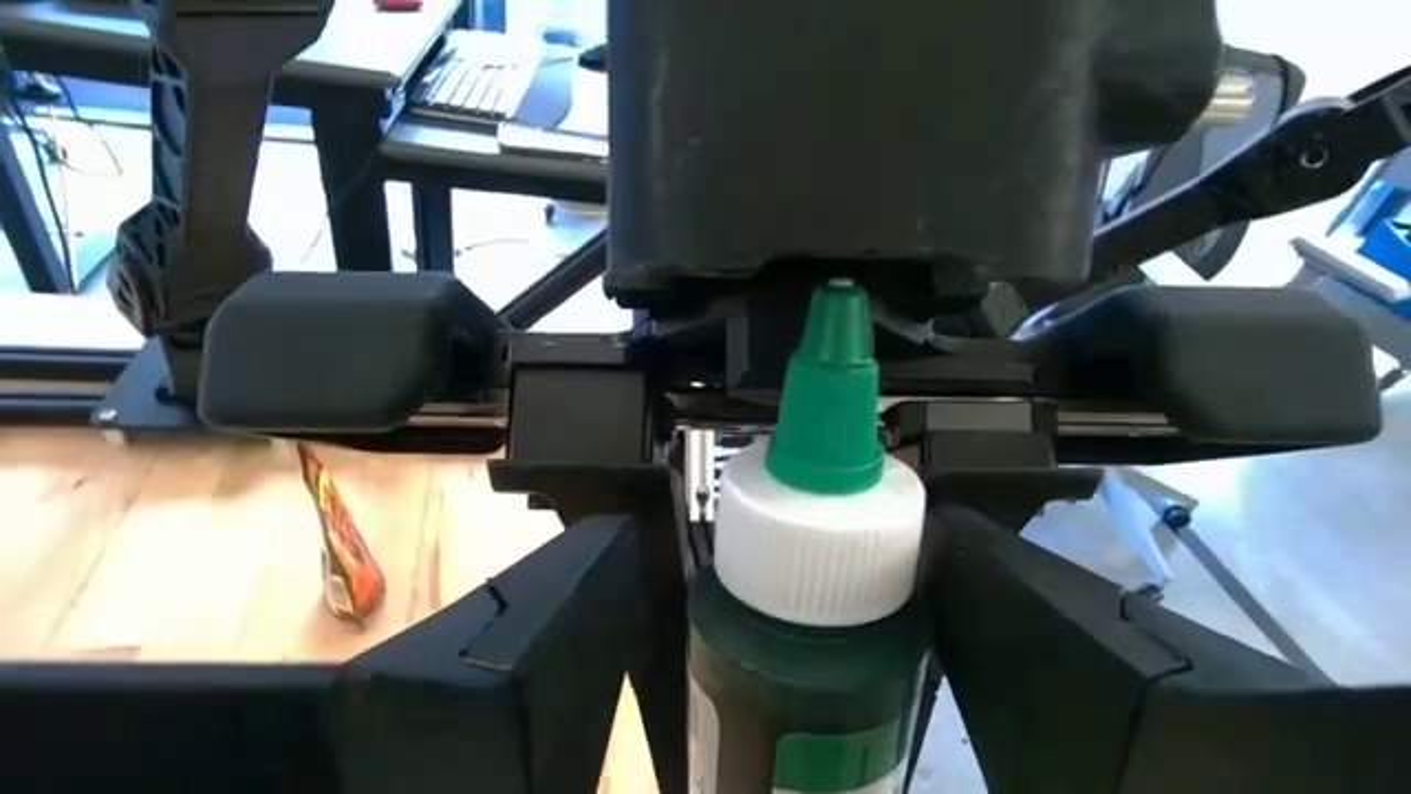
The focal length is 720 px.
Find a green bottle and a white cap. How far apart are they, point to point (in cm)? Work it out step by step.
Green bottle: pixel (805, 616), depth ≈ 9.0 cm
White cap: pixel (816, 550), depth ≈ 8.7 cm
Gap across the image ≈ 0.9 cm
Depth gap = 9.0 - 8.7 = 0.3 cm
Distance = √(gap across the image² + depth gap²) = √(0.9² + 0.3²) = 0.9 cm
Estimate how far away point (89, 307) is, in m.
0.614
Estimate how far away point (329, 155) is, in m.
0.845
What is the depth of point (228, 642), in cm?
41.6
